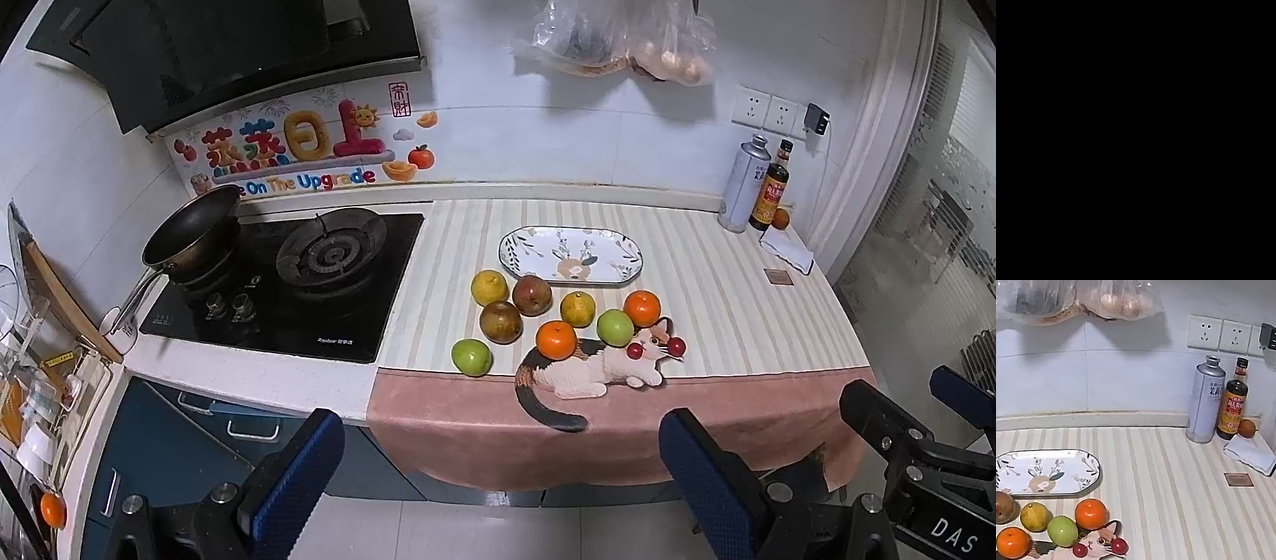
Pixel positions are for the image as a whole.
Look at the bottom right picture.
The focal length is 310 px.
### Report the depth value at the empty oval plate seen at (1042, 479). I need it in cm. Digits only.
69.9

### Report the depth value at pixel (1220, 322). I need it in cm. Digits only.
79.7

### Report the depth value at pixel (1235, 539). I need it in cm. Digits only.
60.9

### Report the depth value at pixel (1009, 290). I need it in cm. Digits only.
56.4

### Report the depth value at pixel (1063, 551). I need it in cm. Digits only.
53.9

